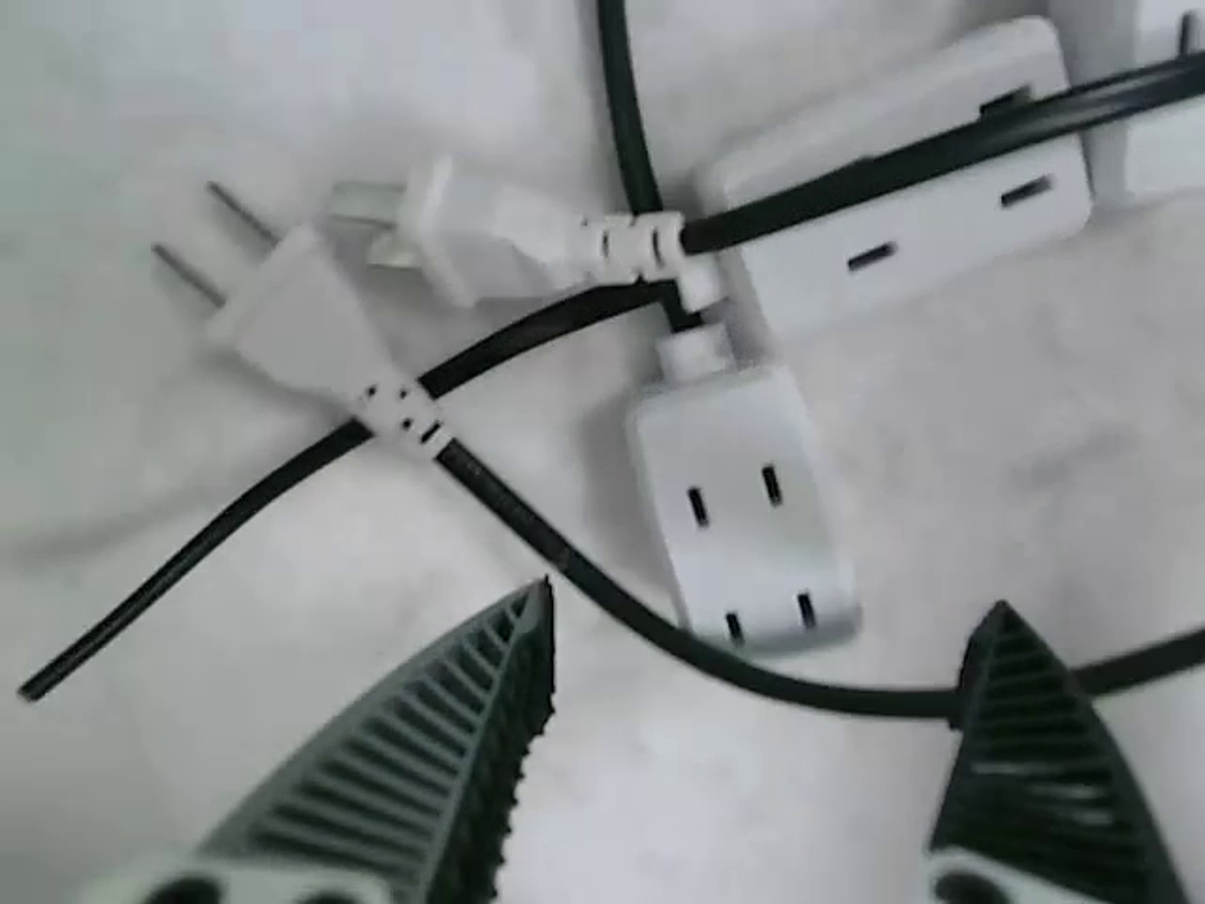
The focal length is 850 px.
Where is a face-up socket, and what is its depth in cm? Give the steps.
Position in the image: (744, 511)
Edges: (659, 535), (824, 488)
Apparent size = √((824 − 659)² + (535 − 488)²) = 172 px
True size ≈ 2.5 cm
Depth = focal length × true size / apparent size = 850 × 2.5 / 172 = 12.4 cm
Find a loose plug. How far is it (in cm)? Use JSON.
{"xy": [285, 321], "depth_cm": 11.8}
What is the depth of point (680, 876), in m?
0.186
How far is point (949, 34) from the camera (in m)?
0.111
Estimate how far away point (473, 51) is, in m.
0.115
